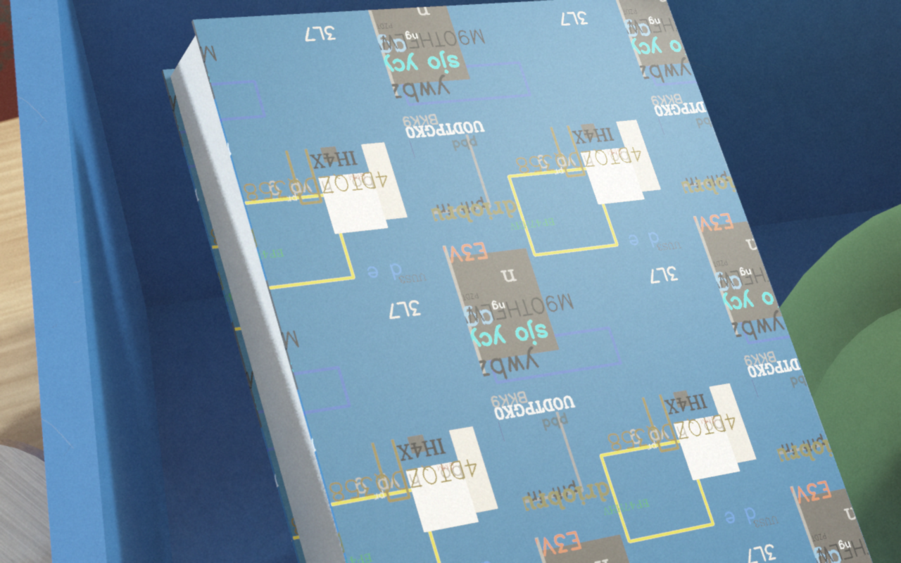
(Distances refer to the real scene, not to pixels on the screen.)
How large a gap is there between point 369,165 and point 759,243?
0.263 metres

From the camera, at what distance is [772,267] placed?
0.720 metres

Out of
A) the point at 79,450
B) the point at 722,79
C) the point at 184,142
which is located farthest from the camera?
the point at 722,79

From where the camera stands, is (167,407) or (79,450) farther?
(167,407)

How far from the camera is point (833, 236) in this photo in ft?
2.384

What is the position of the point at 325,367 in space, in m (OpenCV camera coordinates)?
(-0.028, 0.019, 0.468)

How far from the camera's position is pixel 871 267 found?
0.562 metres

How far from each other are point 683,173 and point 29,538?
0.237 metres

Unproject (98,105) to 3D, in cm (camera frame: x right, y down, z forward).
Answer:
(-10.2, -5.1, 60.1)

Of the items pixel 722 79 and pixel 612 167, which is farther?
pixel 722 79

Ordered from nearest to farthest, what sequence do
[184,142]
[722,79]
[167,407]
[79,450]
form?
[79,450] → [184,142] → [722,79] → [167,407]

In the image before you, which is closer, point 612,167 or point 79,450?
point 79,450

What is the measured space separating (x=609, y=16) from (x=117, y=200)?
0.174 meters

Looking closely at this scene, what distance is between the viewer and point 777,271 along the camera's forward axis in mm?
720

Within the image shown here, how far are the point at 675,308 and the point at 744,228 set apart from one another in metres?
0.035

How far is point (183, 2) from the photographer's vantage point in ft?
1.852

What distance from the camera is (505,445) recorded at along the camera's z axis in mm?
479

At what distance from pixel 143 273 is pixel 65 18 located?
18.0cm

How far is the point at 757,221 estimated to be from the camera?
2.381ft

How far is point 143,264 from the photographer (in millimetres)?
683

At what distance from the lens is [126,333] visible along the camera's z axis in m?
0.592

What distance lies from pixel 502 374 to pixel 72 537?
0.109 metres

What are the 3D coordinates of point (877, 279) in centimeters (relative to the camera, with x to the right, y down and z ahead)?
(11.6, -0.1, 56.6)
